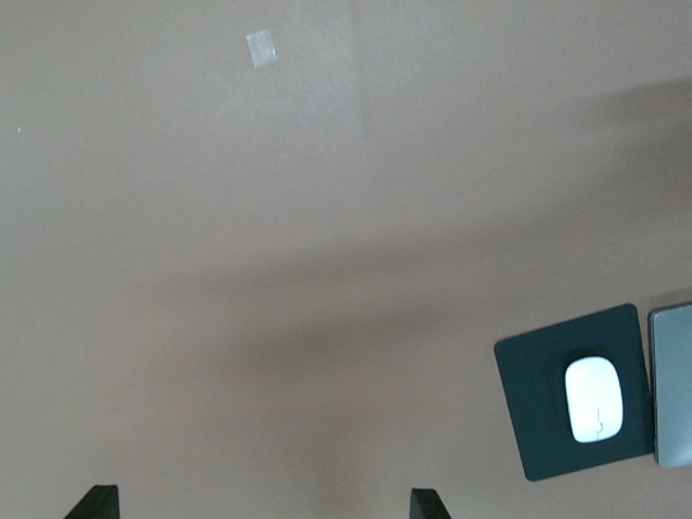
Tell me the width of the mouse at (591,376) in the real world.
[A] 0.133 m
[B] 0.061 m
[C] 0.288 m
[D] 0.625 m
-> B
